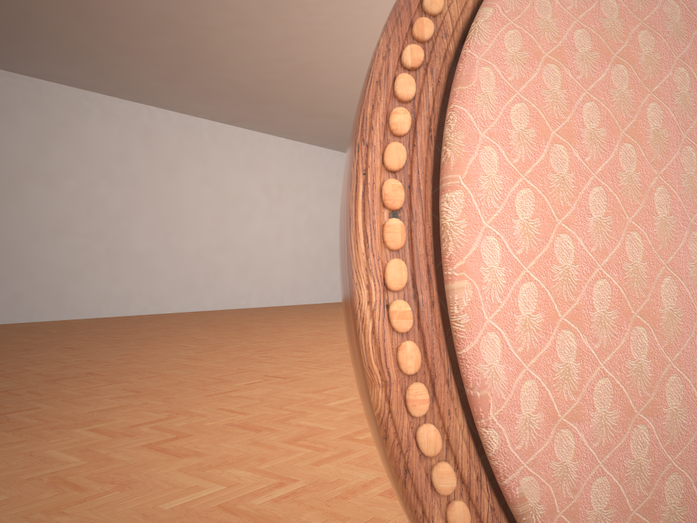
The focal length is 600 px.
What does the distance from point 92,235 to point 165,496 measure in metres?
9.59

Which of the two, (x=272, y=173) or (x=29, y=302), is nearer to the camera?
(x=29, y=302)

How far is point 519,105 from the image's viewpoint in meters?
0.21

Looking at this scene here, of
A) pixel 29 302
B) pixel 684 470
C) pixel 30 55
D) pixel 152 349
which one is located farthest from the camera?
pixel 29 302

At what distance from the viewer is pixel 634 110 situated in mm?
219

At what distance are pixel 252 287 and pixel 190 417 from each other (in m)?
10.6

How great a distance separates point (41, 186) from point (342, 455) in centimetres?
932

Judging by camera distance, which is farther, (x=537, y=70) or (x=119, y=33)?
(x=119, y=33)

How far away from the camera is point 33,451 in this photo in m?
2.51

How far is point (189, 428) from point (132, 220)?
9157 millimetres

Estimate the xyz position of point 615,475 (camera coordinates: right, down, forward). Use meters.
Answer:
(0.09, 0.07, 0.20)

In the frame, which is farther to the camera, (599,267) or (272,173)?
(272,173)

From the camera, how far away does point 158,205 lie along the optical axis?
11.7m

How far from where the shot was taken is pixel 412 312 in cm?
21

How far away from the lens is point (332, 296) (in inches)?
620

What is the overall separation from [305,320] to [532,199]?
953 cm

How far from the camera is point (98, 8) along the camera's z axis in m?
7.37

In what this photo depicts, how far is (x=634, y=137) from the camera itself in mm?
216

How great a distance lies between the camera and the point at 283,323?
29.6ft

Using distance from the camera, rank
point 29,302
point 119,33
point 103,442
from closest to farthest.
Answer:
point 103,442 → point 119,33 → point 29,302

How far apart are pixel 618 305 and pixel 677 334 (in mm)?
24

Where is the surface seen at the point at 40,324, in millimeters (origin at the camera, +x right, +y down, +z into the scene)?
(-4760, 860, 9328)

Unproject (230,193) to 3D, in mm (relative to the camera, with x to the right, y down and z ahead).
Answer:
(-2565, -1646, 13111)
